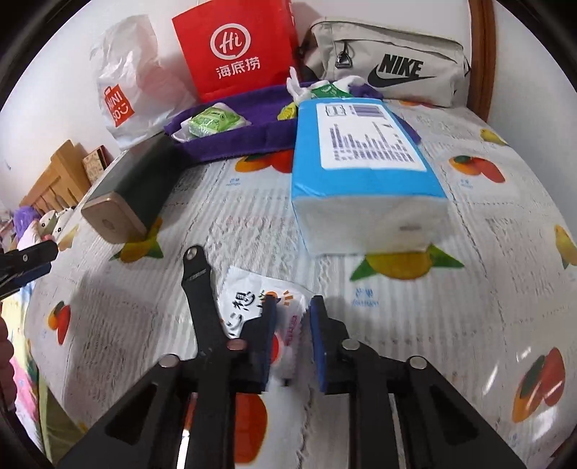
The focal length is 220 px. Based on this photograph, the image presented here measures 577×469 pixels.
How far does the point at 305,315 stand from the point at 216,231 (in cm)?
10.7

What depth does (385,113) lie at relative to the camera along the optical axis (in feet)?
0.517

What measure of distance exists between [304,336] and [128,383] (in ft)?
0.459

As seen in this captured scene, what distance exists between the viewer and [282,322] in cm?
12.2

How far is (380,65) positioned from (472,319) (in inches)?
16.69

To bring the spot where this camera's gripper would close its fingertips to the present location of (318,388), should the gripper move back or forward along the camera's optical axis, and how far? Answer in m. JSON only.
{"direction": "back", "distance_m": 0.028}

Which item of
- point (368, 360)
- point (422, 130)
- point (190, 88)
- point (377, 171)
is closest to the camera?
point (368, 360)

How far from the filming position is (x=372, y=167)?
113 mm

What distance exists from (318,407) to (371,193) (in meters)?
0.115

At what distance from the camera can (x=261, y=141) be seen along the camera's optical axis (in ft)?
0.761

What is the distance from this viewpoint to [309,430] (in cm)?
8.6

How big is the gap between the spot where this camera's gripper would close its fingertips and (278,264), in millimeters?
36

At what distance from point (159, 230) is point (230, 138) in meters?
0.129

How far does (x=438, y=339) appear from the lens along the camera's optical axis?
102 millimetres

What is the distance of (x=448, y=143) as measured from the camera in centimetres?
22.4

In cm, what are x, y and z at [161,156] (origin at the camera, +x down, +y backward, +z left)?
(-10.3, -21.0, 15.3)

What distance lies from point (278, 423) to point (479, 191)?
0.861 feet

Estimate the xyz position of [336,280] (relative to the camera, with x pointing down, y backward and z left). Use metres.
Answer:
(0.022, -0.139, -0.027)

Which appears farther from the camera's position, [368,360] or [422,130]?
[422,130]

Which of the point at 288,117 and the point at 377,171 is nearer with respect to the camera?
the point at 377,171

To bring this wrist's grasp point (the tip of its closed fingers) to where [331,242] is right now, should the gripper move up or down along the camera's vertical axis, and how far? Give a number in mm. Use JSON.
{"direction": "up", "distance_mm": 39}

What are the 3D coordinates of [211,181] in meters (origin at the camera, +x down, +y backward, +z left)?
(-0.073, -0.233, 0.094)

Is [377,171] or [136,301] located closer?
[377,171]

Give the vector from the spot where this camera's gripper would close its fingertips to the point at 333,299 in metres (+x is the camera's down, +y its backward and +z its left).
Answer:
(-0.004, -0.002, -0.023)

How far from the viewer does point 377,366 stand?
64mm

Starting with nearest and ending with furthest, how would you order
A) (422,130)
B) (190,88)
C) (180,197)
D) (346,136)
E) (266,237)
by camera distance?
(346,136)
(266,237)
(180,197)
(422,130)
(190,88)

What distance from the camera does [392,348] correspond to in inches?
4.19
